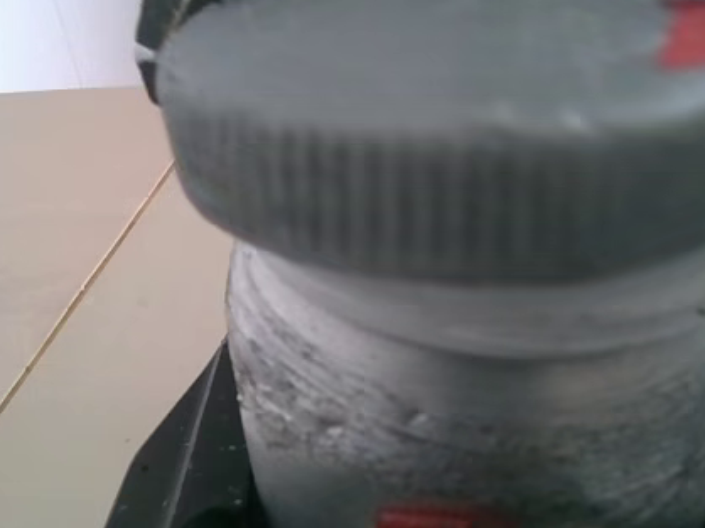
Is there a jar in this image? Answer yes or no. Yes.
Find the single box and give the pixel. I don't see the single box anywhere in the frame.
